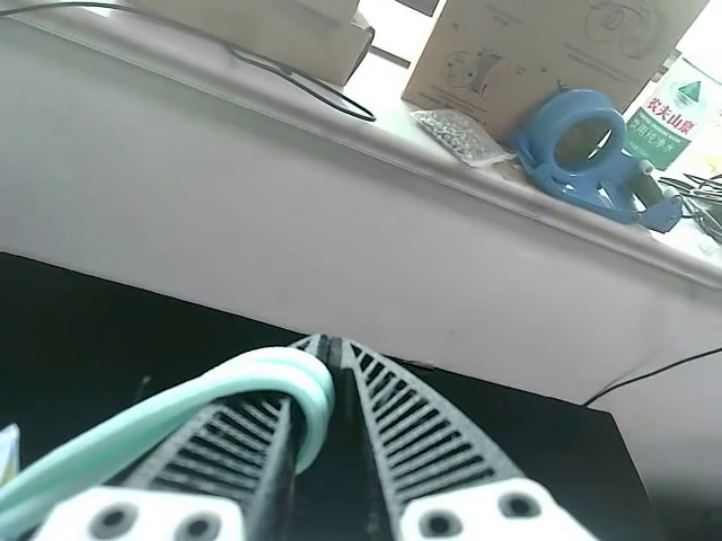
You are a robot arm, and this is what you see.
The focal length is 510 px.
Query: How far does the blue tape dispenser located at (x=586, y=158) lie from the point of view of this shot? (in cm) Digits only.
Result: 52.4
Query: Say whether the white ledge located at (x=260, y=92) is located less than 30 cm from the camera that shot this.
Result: No
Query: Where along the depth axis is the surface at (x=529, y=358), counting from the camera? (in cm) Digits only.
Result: 62.1
